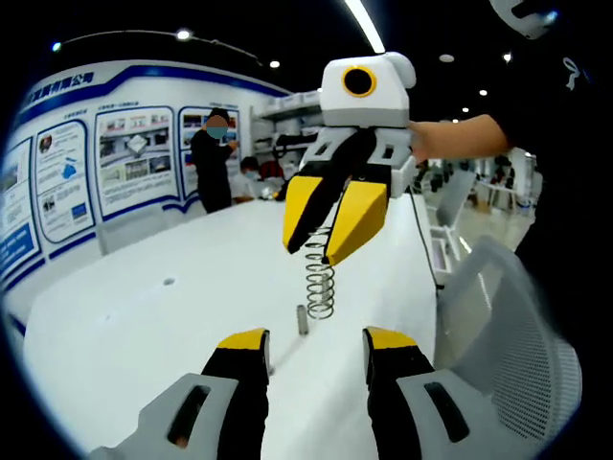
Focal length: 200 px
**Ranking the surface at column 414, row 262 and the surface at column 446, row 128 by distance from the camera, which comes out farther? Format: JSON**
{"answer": "surface at column 414, row 262"}

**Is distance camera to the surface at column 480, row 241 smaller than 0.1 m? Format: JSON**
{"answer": false}

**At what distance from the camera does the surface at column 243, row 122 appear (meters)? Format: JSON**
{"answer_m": 2.516}

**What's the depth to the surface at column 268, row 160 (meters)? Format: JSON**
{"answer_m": 2.941}

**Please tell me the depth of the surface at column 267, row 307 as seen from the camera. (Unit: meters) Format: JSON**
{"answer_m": 0.369}

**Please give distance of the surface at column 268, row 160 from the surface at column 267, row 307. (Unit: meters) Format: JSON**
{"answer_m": 2.932}

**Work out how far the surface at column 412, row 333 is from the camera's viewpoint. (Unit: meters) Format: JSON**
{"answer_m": 0.278}

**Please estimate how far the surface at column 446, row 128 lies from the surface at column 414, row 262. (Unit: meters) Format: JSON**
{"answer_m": 0.382}

